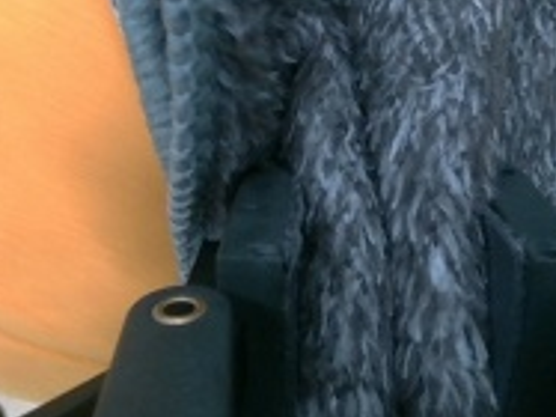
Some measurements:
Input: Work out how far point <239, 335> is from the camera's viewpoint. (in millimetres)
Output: 71
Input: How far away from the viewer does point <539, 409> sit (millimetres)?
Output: 78
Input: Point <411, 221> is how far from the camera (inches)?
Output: 3.3
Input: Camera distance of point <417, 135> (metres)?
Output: 0.086
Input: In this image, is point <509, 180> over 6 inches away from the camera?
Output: no
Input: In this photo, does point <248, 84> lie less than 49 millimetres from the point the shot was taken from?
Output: no
